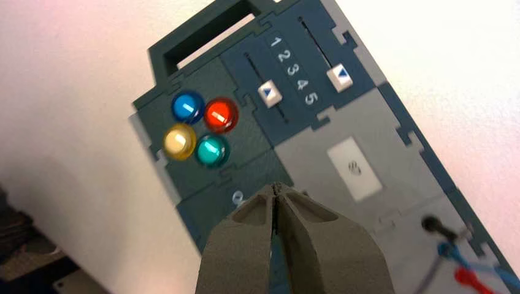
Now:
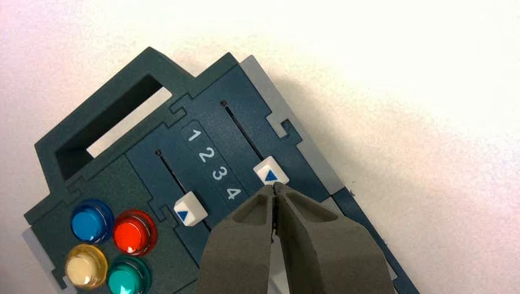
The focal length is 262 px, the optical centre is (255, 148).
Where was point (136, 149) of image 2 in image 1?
[229, 51]
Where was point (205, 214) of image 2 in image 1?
[280, 97]
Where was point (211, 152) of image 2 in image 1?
[288, 53]
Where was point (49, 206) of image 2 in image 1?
[154, 95]
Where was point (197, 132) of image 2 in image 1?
[278, 39]
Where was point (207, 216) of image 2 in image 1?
[280, 102]
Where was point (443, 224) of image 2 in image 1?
[458, 149]
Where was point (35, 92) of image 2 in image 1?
[124, 33]
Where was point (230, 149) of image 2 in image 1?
[302, 52]
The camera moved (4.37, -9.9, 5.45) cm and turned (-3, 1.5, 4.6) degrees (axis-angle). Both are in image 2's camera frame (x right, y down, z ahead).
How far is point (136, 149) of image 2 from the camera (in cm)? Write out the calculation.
In image 1: (229, 51)
Lens distortion: small
Without the rotation = (229, 51) rotated by (3, -1.5, -4.6) degrees = (213, 37)
Shift in y = 37 - 149 = -112 px
Pixels from centre = 37 - 148 = -111 px
Depth = (focal length * move down - pixels from centre * move ahead) / shift = (262 * (-9.9) - (-111) * 5.45) / (-112) = (-2593.8 - (-604.95)) / (-112) = -1988.85 / (-112) = 17.8 cm
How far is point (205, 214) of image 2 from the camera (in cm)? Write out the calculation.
In image 1: (280, 97)
Lens distortion: small
Without the rotation = (280, 97) rotated by (3, -1.5, -4.6) degrees = (269, 81)
Shift in y = 81 - 214 = -133 px
Pixels from centre = 81 - 148 = -67 px
Depth = (focal length * move down - pixels from centre * move ahead) / shift = (262 * (-9.9) - (-67) * 5.45) / (-133) = (-2593.8 - (-365.15)) / (-133) = -2228.65 / (-133) = 16.8 cm
